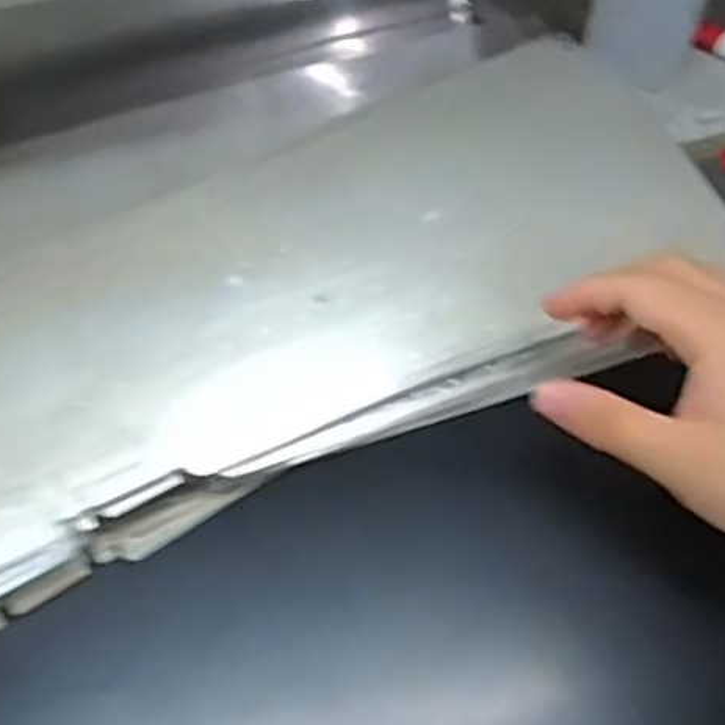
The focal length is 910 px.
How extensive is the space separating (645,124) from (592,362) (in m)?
0.161

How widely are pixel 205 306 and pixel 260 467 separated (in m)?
0.080

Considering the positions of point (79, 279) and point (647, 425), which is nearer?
point (647, 425)

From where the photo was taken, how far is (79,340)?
40.7 cm

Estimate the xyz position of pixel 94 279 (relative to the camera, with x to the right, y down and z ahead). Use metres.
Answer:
(-0.131, -0.040, 0.431)

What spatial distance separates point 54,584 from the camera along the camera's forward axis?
1.243 ft

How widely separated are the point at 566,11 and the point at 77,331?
411mm

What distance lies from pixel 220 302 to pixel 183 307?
0.67 inches

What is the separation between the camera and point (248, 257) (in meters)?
0.430

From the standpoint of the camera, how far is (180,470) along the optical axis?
380 millimetres

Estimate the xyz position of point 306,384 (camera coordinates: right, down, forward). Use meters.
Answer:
(-0.026, 0.010, 0.407)

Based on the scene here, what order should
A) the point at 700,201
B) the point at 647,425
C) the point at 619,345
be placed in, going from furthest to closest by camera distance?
the point at 700,201, the point at 619,345, the point at 647,425

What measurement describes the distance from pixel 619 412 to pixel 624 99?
223 mm

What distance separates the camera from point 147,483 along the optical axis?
379 mm

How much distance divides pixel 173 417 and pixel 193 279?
0.072 metres

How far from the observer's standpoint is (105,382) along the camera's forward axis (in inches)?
15.62

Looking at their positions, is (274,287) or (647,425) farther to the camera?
(274,287)

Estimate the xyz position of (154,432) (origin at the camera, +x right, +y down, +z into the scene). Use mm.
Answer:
(-90, 30, 387)

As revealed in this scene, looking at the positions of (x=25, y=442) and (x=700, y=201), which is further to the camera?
(x=700, y=201)

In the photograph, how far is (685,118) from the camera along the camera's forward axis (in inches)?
21.70

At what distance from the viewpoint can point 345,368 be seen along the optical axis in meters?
0.414

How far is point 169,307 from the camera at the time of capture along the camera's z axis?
1.369 feet

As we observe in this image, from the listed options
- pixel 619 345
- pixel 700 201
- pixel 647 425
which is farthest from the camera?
pixel 700 201
